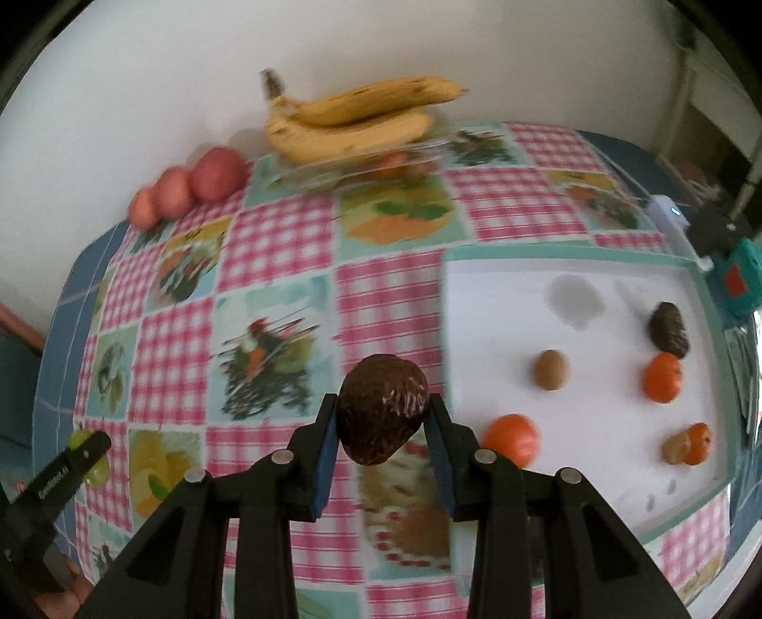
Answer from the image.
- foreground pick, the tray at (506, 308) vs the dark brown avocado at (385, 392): The dark brown avocado
